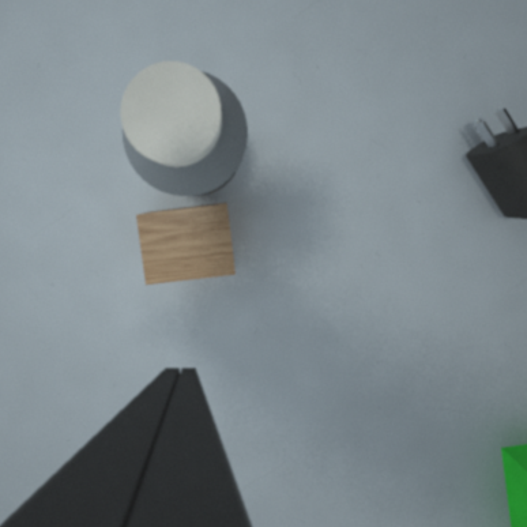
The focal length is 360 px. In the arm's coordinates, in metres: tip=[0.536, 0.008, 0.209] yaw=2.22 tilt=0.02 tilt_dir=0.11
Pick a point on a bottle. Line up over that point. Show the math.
Bottle: at (183, 130)
Where the gripper would land: (206, 279)
Gap right in the picture ≈ 0.001 m
Gap up in the picture ≈ 0.074 m
Picture right, in the arm's axes = (cos(yaw), sin(yaw)) = (cos(2.22), sin(2.22)) = (-0.605, 0.797)
Picture up, in the arm's axes = (-sin(yaw), cos(yaw)) = (-0.797, -0.605)
Move = gap right × picture right + gap up × picture up = 0.001 × (-0.605, 0.797) + 0.074 × (-0.797, -0.605) = (-0.060, -0.044) m
Goal = tip + move = (0.536, 0.008) + (-0.060, -0.044) = (0.476, -0.036) m
Distance to move = √((-0.060)² + (-0.044)²) = 0.074 m
Lined up before moving (within 0.02 m)? 0.074 ≥ 0.02, so no
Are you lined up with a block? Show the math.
Block: at (185, 243)
Where the gripper would land: (206, 279)
Gap right in the picture ≈ -0.009 m
Gap up in the picture ≈ 0.028 m
Picture right, in the arm's axes = (cos(yaw), sin(yaw)) = (cos(2.22), sin(2.22)) = (-0.605, 0.797)
Picture up, in the arm's axes = (-sin(yaw), cos(yaw)) = (-0.797, -0.605)
Move = gap right × picture right + gap up × picture up = -0.009 × (-0.605, 0.797) + 0.028 × (-0.797, -0.605) = (-0.017, -0.024) m
Goal = tip + move = (0.536, 0.008) + (-0.017, -0.024) = (0.519, -0.016) m
Distance to move = √((-0.017)² + (-0.024)²) = 0.029 m
Lined up (within 0.02 m)? 0.029 ≥ 0.02, so no
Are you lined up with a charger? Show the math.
Charger: at (520, 170)
Where the gripper would land: (206, 279)
Gap right in the picture ≈ 0.170 m
Gap up in the picture ≈ 0.063 m
Picture right, in the arm's axes = (cos(yaw), sin(yaw)) = (cos(2.22), sin(2.22)) = (-0.605, 0.797)
Picture up, in the arm's axes = (-sin(yaw), cos(yaw)) = (-0.797, -0.605)
Move = gap right × picture right + gap up × picture up = 0.170 × (-0.605, 0.797) + 0.063 × (-0.797, -0.605) = (-0.153, 0.097) m
Goal = tip + move = (0.536, 0.008) + (-0.153, 0.097) = (0.383, 0.105) m
Distance to move = √((-0.153)² + 0.097²) = 0.181 m
Lined up (within 0.02 m)? 0.181 ≥ 0.02, so no
